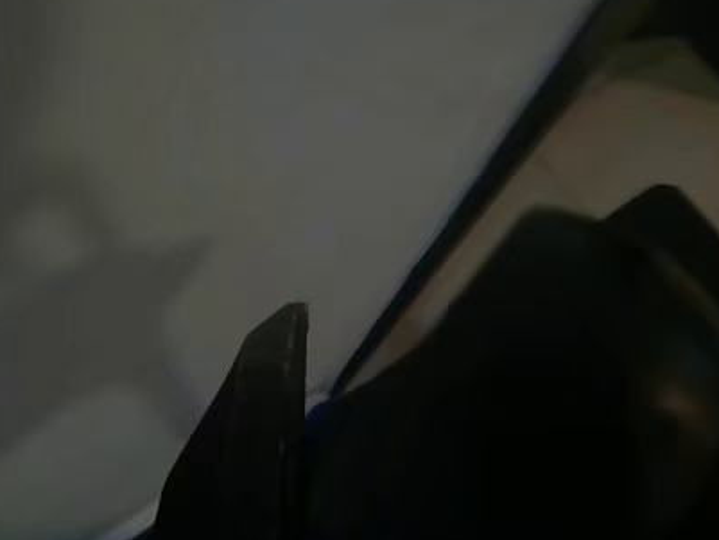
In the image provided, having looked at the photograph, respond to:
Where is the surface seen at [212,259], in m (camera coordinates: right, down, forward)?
(-0.050, -0.003, 0.244)

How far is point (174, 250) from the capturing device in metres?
0.221

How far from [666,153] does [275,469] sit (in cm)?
95.5

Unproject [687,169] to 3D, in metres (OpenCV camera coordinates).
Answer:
(0.418, -0.127, 0.922)

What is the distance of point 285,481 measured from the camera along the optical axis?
0.075 m

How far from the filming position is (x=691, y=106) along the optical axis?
0.956 meters

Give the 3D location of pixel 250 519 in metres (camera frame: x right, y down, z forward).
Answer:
(-0.011, 0.025, 0.072)

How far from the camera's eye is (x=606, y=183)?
2.946ft

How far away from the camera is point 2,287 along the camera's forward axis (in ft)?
0.595

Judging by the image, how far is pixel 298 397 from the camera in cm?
8.7

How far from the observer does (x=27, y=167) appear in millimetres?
149

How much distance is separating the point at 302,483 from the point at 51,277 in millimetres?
138

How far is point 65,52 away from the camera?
13.0 cm

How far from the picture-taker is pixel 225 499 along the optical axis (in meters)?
0.074
